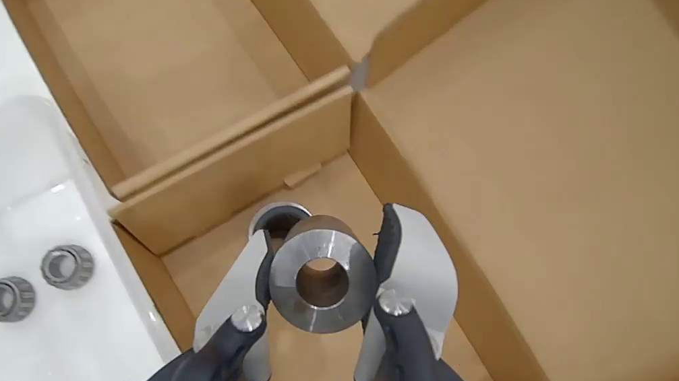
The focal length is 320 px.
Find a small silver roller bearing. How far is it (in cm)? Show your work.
Position in the image: (66, 266)
Opposite edges: (67, 245), (67, 289)
Span in the image = 289 - 245 = 44 px
Real span ≈ 3.7 cm
Depth = focal length × real span / span in the image = 320 × 3.7 / 44 = 26.9 cm
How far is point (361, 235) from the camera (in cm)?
30.4
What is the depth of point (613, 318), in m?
0.211
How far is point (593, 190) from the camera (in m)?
0.206
